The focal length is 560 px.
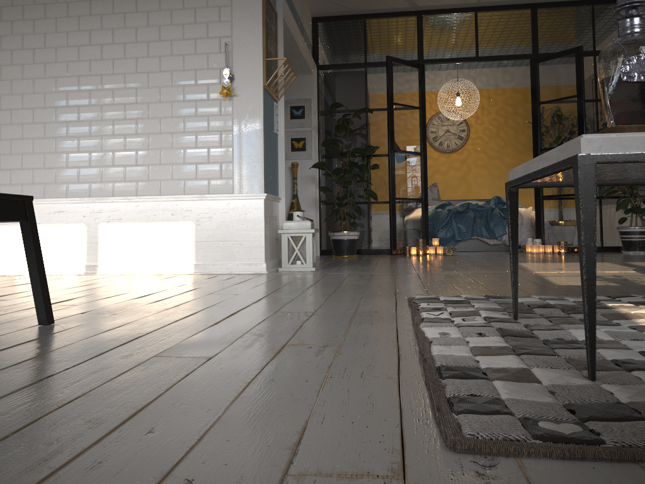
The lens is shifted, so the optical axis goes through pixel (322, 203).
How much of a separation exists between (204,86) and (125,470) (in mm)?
3755

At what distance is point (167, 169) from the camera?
4.25 metres

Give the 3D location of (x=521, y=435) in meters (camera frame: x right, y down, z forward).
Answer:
(0.29, 0.34, 0.81)

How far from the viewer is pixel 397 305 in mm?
2330

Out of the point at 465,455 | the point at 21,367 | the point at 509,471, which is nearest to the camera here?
the point at 509,471

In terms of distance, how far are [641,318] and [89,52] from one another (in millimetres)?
4154

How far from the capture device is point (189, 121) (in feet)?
13.9

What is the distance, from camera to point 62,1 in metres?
4.43

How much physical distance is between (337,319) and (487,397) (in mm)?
1034

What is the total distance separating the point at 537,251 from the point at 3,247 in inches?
209

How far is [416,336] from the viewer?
1.61 metres

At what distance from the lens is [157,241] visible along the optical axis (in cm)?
427

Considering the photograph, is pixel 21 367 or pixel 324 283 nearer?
pixel 21 367

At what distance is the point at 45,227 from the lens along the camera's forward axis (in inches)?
173

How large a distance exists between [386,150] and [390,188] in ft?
2.25

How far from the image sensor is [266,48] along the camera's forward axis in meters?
4.35

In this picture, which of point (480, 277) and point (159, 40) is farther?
point (159, 40)

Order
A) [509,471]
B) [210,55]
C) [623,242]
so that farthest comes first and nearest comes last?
[623,242] → [210,55] → [509,471]

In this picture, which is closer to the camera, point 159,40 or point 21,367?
point 21,367

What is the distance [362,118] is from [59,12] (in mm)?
3622

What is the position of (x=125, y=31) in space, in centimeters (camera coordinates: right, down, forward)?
(-154, -135, 434)

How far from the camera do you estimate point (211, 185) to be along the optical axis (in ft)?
13.8

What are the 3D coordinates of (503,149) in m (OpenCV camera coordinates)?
(3.01, -0.91, 9.28)
